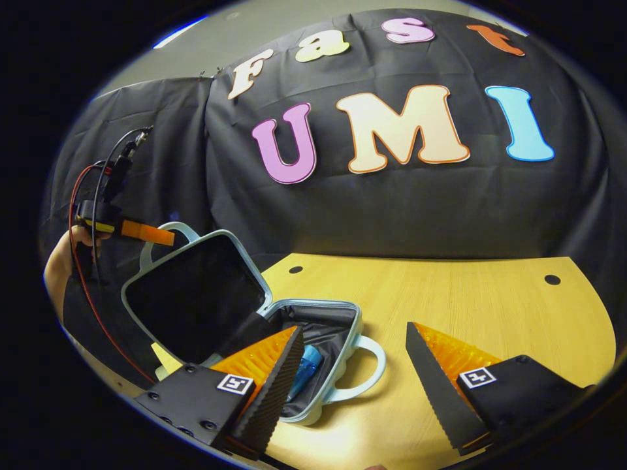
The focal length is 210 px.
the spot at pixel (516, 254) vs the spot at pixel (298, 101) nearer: spot at pixel (516, 254)
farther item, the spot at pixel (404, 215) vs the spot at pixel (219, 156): spot at pixel (219, 156)
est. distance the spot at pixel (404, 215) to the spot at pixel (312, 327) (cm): 46.1
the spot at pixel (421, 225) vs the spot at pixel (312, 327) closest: spot at pixel (312, 327)
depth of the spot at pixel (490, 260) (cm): 49.7
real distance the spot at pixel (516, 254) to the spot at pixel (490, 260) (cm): 10.9
